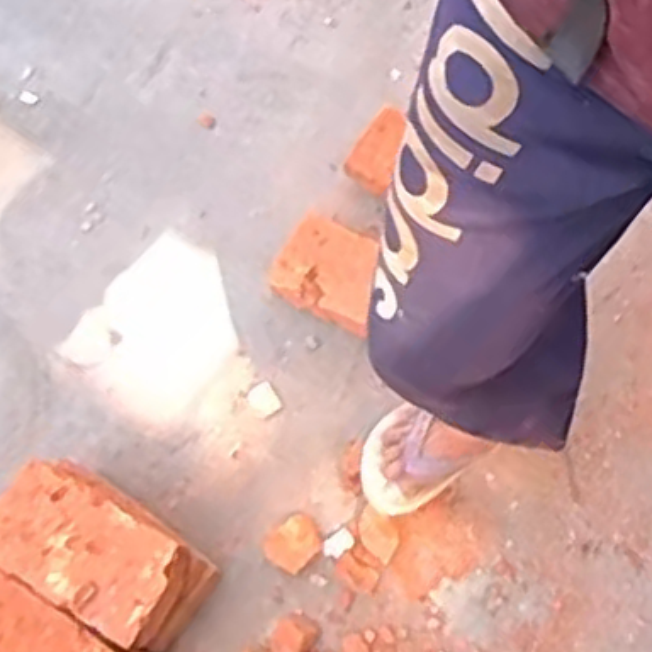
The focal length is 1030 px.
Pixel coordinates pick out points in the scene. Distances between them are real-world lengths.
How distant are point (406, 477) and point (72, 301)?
1.667ft

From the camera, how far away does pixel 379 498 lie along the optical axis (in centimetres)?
110.3

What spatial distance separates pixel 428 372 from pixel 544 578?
54.7cm

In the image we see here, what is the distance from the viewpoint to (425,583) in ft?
3.792

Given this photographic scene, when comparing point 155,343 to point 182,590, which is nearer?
point 182,590

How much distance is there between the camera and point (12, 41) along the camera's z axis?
4.841 ft

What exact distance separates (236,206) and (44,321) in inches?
10.65

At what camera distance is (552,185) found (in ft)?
1.757

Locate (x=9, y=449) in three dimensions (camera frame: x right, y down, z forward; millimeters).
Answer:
(-363, 139, 1293)

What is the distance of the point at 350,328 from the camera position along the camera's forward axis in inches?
48.67

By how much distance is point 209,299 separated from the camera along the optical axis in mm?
1315

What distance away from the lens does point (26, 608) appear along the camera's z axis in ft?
3.497

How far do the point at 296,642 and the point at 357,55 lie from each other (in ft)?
2.492

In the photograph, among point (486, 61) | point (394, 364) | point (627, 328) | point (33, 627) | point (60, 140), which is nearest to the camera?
point (486, 61)

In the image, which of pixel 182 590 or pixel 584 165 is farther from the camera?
pixel 182 590

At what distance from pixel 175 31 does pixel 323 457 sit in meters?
0.641

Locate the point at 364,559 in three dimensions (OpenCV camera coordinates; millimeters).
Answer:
(46, 253, 1160)

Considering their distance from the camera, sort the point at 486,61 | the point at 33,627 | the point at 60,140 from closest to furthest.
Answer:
the point at 486,61 < the point at 33,627 < the point at 60,140

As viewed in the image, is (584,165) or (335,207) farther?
(335,207)

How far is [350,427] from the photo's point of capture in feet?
3.997

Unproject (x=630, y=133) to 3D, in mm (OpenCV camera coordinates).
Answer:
(157, -100, 510)

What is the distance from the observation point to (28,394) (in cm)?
130.9

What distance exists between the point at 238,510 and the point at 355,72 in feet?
1.976
